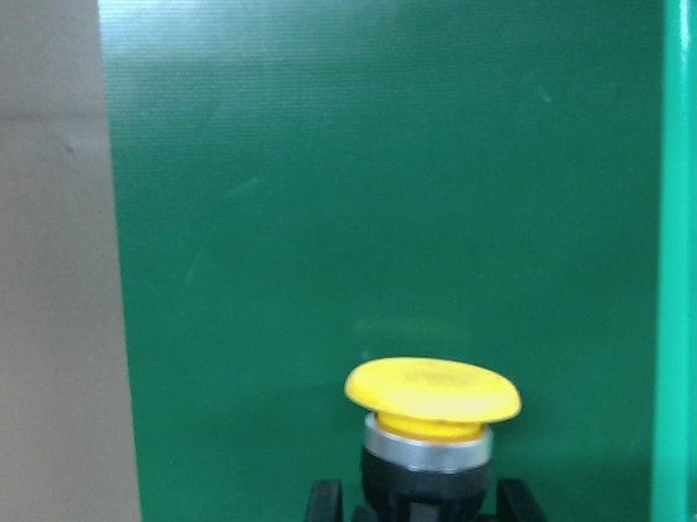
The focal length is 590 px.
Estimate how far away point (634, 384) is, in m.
0.165
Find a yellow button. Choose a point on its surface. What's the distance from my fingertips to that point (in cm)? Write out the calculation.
Where the fingertips would meet: pixel (420, 519), depth: about 16.0 cm
Yellow button: pixel (439, 400), depth: about 13.9 cm
Ahead = object depth - fingertip depth = 13.9 - 16.0 = -2.1 cm
Right of the fingertips: about 0.3 cm
Down from the fingertips: about -3.6 cm
Distance = sqrt(ahead^2 + right^2 + down^2) = sqrt((-2.1)^2 + 0.3^2 + (-3.6)^2) = 4.2 cm
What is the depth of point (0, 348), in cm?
23.3
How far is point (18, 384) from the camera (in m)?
0.234
